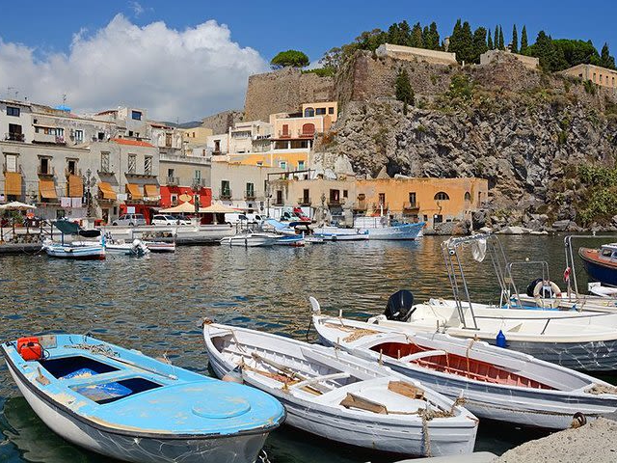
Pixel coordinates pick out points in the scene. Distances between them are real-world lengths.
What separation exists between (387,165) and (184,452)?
65922 mm

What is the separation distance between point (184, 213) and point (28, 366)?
45.6 m

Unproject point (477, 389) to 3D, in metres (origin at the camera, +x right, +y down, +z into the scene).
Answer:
(2.39, 2.23, 8.24)

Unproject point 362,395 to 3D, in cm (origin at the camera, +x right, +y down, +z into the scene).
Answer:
(70, 215, 760)

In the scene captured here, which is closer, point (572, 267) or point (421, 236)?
point (572, 267)

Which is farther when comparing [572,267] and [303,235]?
[303,235]

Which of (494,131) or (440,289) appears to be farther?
(494,131)

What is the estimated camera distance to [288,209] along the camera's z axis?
59.6 meters

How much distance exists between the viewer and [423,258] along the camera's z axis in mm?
36480

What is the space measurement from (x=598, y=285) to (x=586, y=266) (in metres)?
3.25

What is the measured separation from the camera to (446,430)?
6.59 meters

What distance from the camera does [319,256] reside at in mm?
37259

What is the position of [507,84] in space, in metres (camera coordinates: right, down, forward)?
(26.80, -19.79, 78.52)

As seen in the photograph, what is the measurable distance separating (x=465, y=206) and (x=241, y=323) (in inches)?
2109

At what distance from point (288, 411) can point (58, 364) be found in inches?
157

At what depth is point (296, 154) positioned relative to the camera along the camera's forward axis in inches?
2758

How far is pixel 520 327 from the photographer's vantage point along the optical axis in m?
11.9

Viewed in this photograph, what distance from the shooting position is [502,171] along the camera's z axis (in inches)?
2889

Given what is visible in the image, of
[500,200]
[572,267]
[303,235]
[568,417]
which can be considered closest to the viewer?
[568,417]

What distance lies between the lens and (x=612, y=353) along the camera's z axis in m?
10.4

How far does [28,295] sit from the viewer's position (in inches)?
771

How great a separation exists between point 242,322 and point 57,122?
49019 millimetres

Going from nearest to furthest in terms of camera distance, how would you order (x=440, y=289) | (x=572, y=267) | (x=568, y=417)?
(x=568, y=417), (x=572, y=267), (x=440, y=289)
